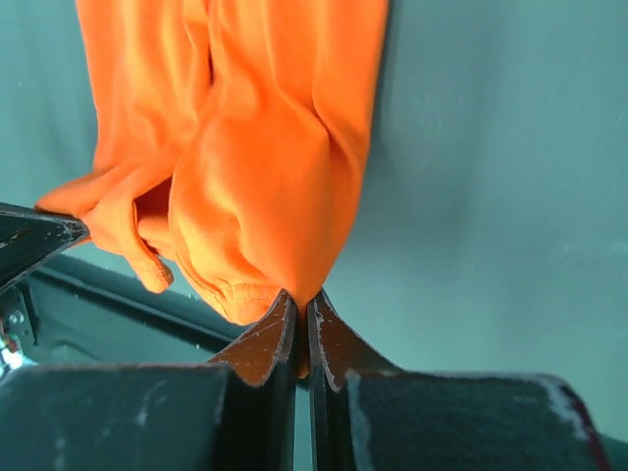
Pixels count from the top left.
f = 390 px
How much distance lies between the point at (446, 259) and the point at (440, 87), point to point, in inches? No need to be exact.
roughly 3 inches
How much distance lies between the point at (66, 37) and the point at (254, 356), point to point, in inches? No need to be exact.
roughly 11 inches
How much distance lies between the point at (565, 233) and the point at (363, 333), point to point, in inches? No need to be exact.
roughly 4 inches
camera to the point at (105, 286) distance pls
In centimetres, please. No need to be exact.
About 34 centimetres.
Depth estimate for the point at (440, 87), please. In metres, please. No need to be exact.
Close to 0.16 metres.
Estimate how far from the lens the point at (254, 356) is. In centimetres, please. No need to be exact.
Close to 8 centimetres.
